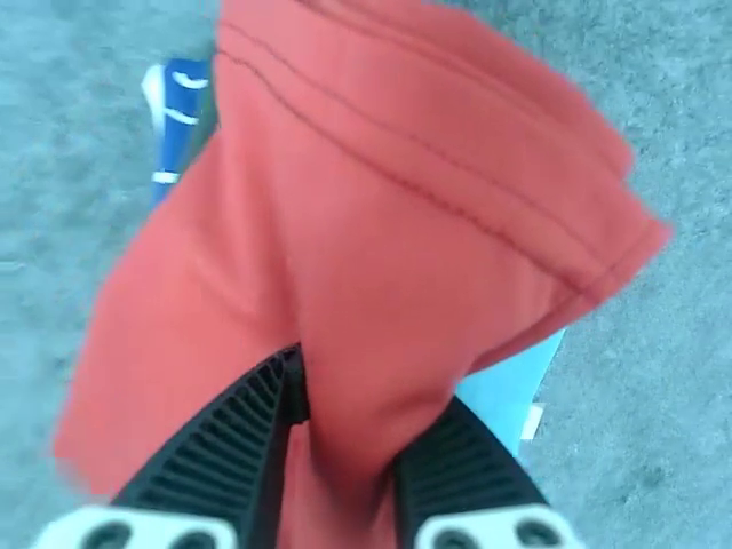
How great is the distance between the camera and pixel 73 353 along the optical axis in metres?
0.241

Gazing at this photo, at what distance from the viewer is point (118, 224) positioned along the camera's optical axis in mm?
239

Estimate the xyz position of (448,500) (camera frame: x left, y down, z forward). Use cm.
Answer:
(-1.1, 3.6, 8.3)

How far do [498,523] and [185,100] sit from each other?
7.47 inches

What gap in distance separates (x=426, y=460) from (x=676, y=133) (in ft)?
0.815

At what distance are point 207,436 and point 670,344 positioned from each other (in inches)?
10.10

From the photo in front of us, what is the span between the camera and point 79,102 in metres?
0.234

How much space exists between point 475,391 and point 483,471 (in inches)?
3.60

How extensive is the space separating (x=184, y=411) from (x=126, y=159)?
14.0 cm

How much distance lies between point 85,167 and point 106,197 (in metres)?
0.016

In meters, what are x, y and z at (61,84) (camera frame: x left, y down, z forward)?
(0.143, -0.086, 0.233)

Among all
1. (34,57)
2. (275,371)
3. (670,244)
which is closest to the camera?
(275,371)

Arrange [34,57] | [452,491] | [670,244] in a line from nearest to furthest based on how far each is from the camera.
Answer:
1. [452,491]
2. [34,57]
3. [670,244]

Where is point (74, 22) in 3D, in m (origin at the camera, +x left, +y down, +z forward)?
(0.136, -0.114, 0.232)

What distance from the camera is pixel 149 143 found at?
0.781 ft

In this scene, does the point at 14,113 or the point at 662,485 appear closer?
the point at 14,113

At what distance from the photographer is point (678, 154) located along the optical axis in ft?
0.874

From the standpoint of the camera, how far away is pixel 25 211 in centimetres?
23.4

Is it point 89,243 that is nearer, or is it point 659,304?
point 89,243

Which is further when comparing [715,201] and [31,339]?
[715,201]

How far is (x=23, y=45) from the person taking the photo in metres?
0.230

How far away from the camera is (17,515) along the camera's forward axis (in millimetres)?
241

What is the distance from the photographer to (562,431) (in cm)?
26.9
